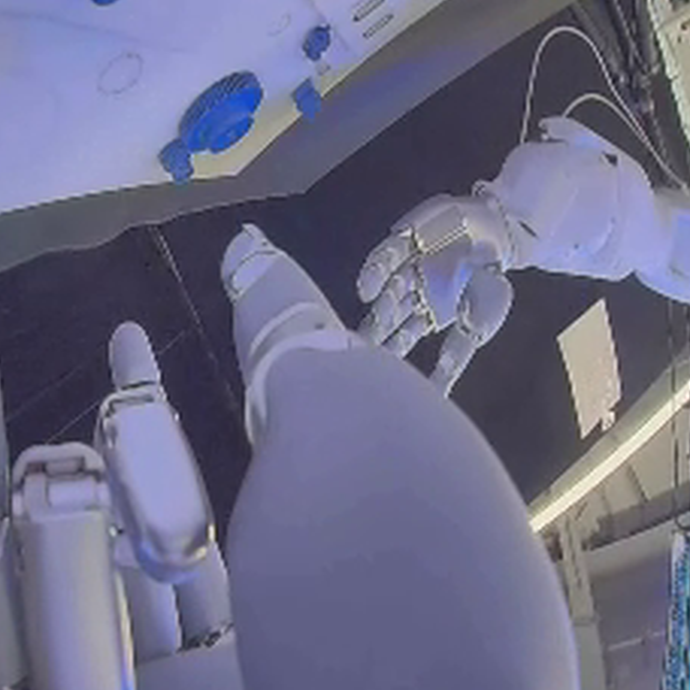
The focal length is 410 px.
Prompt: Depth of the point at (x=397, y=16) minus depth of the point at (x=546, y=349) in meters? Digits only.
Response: -0.916

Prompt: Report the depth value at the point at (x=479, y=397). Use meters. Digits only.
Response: 1.179

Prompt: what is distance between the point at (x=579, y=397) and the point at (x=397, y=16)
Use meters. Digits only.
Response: 1.215

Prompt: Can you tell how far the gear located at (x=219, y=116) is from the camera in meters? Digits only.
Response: 0.236

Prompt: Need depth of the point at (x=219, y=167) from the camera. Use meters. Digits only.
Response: 0.380

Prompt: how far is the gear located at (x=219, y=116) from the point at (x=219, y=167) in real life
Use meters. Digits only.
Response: 0.153

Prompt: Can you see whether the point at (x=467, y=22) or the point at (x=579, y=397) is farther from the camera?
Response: point at (x=579, y=397)

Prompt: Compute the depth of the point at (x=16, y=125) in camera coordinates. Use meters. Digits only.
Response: 0.127

